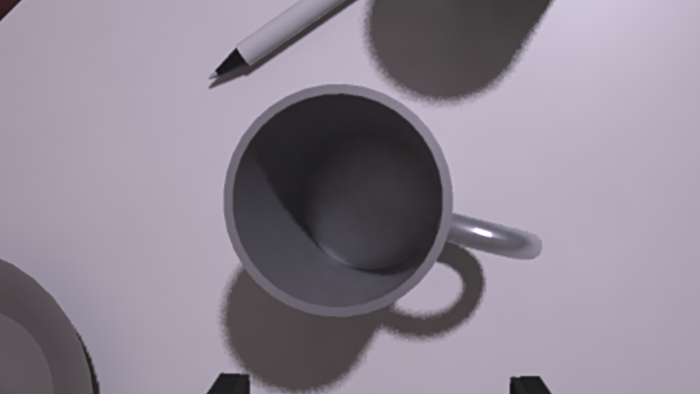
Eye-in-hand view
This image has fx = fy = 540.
> what is distance of the plate at (18, 346) to the camera
(in centimeters) Just the number.
29.0
> Not the pixel distance, the real one: how far is the marker at (300, 16) from the plate at (18, 346), in centimeters? Just the number.
22.7
> Please report the distance between the lens and the marker at (300, 16). (in centimeters) Just the number.
26.2
